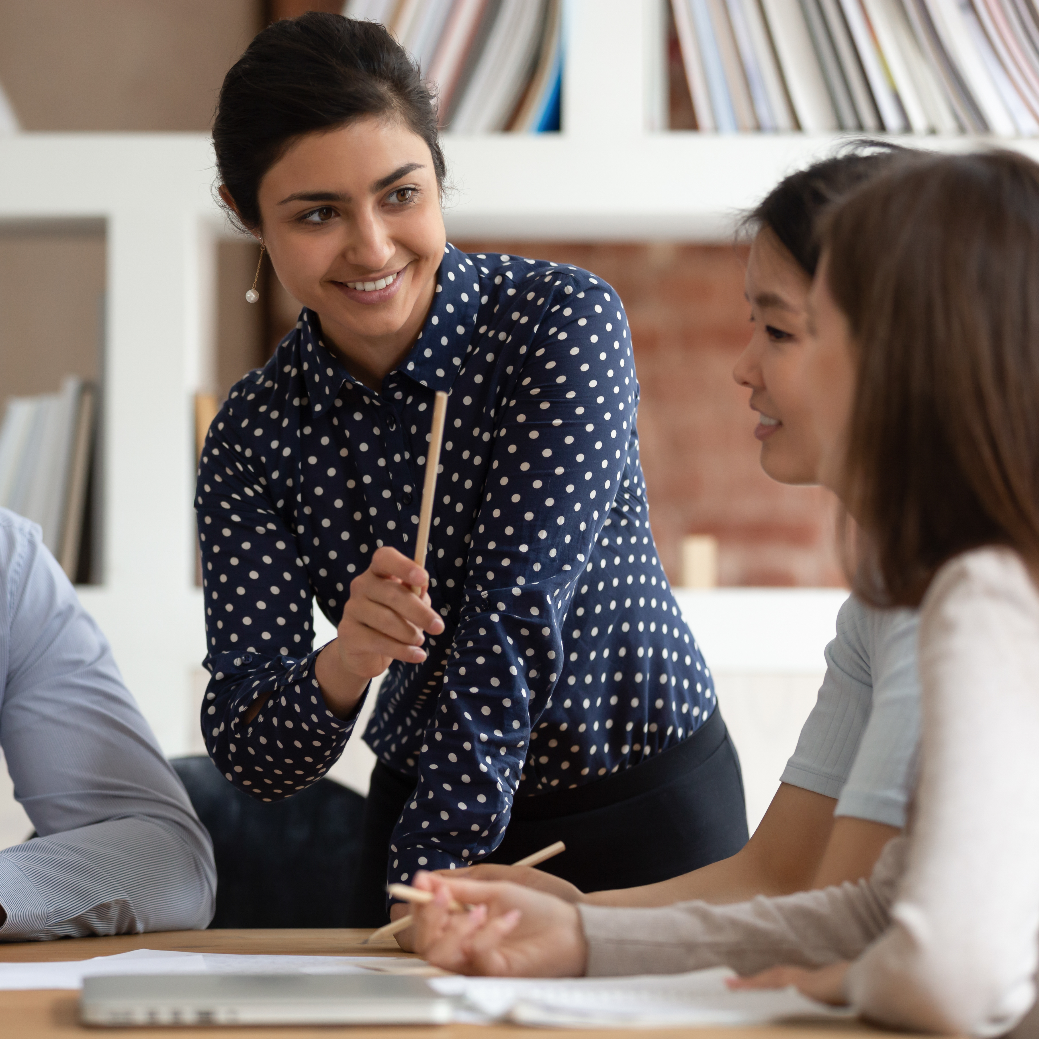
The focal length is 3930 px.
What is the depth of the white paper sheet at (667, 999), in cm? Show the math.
Edges: (461, 1020), (851, 1009)
Real size ≈ 32.4 cm
Apparent size = √((851 - 461)² + (1020 - 1009)²) = 390 px
Depth = focal length × real size / apparent size = 3930 × 32.4 / 390 = 326.5 cm
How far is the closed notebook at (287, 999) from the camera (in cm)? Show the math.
Edges: (79, 999), (449, 999)
Real size ≈ 30.6 cm
Apparent size = 449 - 79 = 370 px
Depth = focal length × real size / apparent size = 3930 × 30.6 / 370 = 325.0 cm
